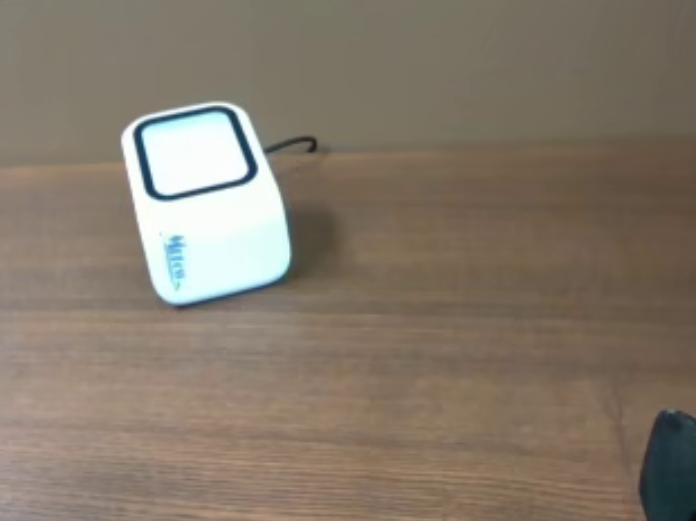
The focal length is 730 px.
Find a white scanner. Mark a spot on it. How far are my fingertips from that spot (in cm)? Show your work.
Where the fingertips would meet: pixel (290, 445), depth ~ 9.5 cm
White scanner: pixel (200, 176), depth ~ 46.2 cm
Ahead = object depth - fingertip depth = 46.2 - 9.5 = 36.7 cm
Right of the fingertips ~ -5.7 cm
Down from the fingertips ~ -3.6 cm
Distance = sqrt(ahead**2 + right**2 + down**2) = sqrt(36.7**2 + (-5.7)**2 + (-3.6)**2) = 37.3 cm
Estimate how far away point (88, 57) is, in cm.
63.7
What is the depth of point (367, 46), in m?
0.594
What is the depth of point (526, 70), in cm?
58.3
